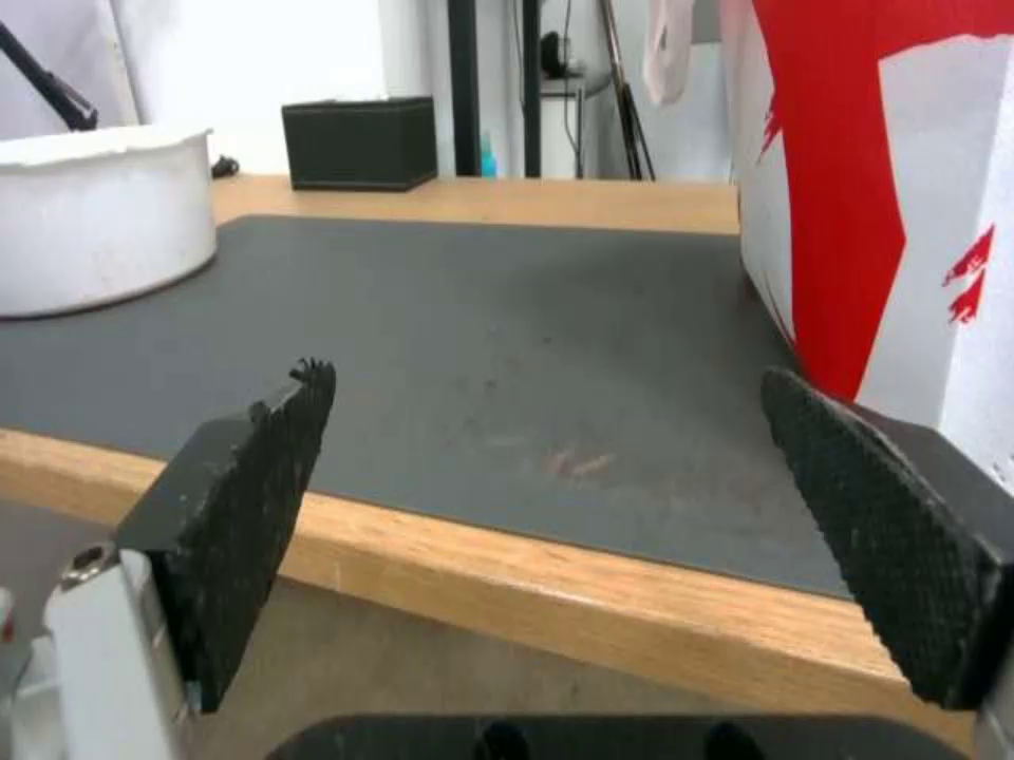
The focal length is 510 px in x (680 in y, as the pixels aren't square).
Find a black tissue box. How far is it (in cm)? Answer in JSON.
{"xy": [375, 144], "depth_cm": 75.7}
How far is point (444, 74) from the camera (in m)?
1.07
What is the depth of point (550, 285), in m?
0.44
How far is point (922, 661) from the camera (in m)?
0.08
